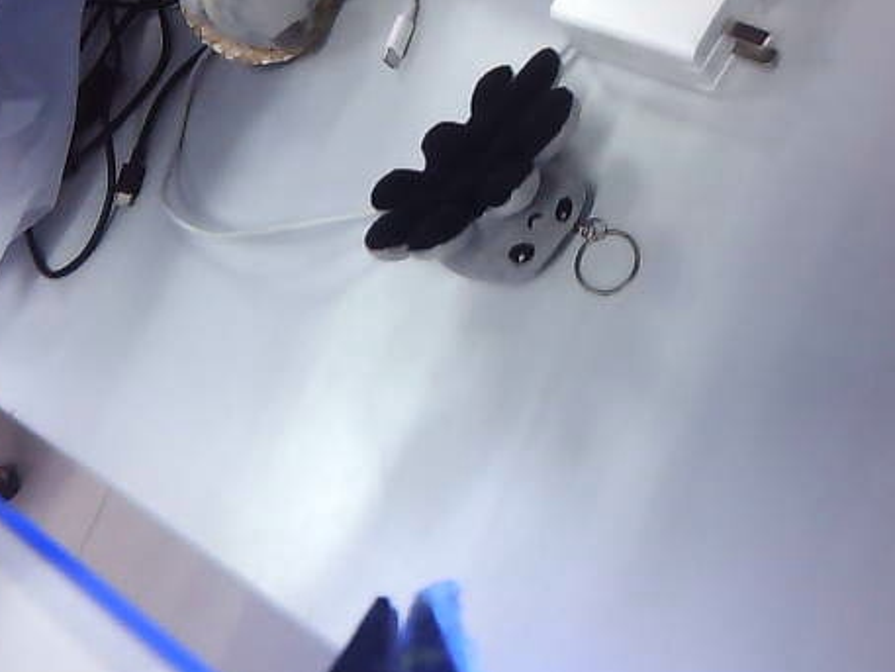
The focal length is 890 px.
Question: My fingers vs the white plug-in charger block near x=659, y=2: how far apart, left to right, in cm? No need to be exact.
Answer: right by 7cm

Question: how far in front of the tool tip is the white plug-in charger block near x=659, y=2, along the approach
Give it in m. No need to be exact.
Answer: 0.26m

